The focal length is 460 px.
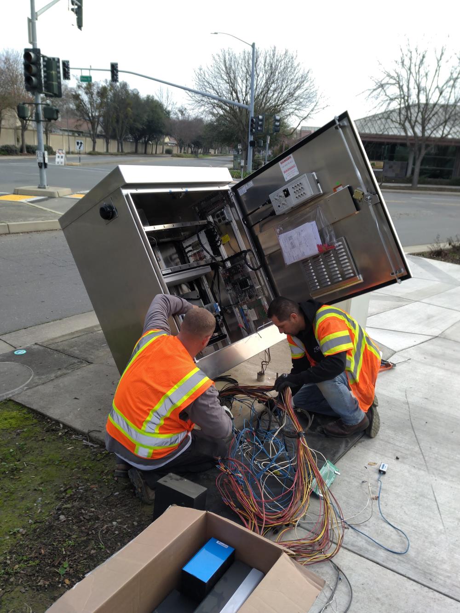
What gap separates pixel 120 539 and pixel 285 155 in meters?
2.79

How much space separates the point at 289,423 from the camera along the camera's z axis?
3.30 meters

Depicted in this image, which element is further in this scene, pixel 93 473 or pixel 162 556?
pixel 93 473

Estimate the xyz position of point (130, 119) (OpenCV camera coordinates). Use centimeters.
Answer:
(-1114, -2104, 5128)

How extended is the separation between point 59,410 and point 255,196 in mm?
2274

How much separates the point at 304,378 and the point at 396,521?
3.17 feet

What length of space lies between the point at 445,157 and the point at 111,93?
34854mm

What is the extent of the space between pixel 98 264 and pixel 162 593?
2221 millimetres

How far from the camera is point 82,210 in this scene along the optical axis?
3.27 meters

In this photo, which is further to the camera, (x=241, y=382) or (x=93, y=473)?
(x=241, y=382)

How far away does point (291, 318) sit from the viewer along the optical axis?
308 cm

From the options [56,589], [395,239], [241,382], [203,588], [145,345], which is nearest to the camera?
[203,588]

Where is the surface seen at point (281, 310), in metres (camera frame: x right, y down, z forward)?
(0.35, 0.03, 3.08)

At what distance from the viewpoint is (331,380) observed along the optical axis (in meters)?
3.04

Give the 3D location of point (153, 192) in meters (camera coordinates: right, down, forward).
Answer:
(-0.53, -0.79, 3.14)

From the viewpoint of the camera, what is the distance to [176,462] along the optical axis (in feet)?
8.64

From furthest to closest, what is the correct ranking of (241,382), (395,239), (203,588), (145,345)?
(241,382), (395,239), (145,345), (203,588)

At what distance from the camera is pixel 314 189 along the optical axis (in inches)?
131

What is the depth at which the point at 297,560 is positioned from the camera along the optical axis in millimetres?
2227

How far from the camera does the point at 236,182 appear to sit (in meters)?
3.95

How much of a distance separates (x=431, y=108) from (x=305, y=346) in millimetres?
31707

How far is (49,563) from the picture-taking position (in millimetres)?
2156

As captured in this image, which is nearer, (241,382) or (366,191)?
(366,191)
